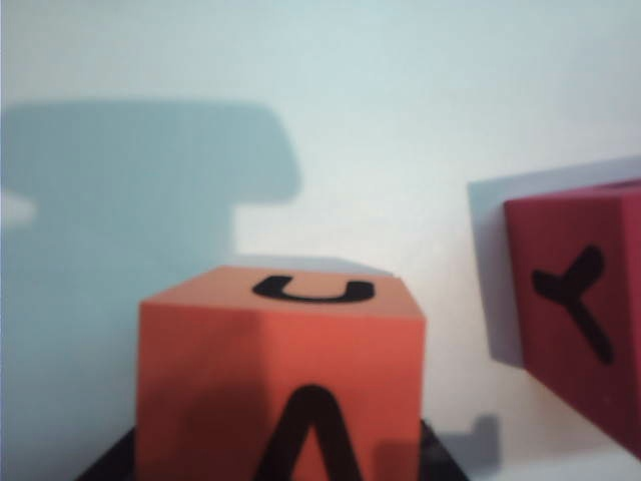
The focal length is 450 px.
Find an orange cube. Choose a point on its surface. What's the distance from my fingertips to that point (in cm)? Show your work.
Where the fingertips would meet: pixel (284, 424), depth ≈ 9.5 cm
Orange cube: pixel (276, 375), depth ≈ 7.3 cm
Forward = object depth - fingertip depth = 7.3 - 9.5 = -2.2 cm
Right of the fingertips ≈ 0.1 cm
Down from the fingertips ≈ -1.6 cm
Straight-line distance = √(forward² + right² + down²) = √((-2.2)² + 0.1² + (-1.6)²) = 2.7 cm
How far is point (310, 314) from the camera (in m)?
0.073
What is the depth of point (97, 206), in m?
0.131
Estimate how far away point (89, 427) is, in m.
0.134
